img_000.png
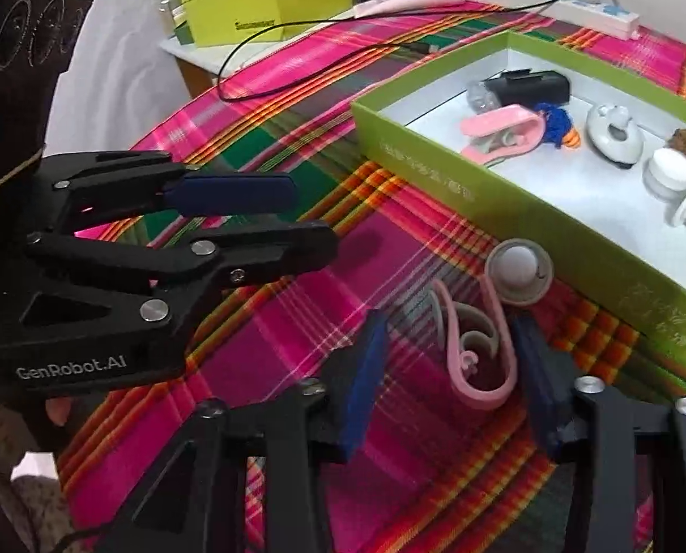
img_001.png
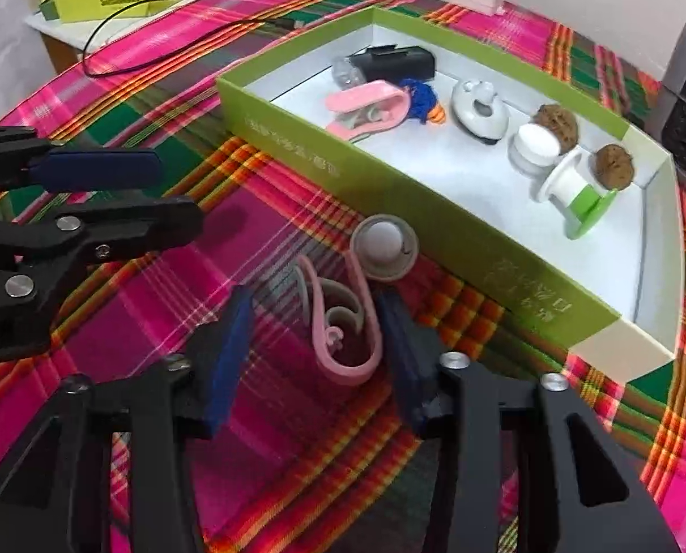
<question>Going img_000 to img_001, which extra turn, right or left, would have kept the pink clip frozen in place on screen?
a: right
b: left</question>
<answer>b</answer>
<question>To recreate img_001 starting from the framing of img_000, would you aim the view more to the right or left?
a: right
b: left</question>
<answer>a</answer>
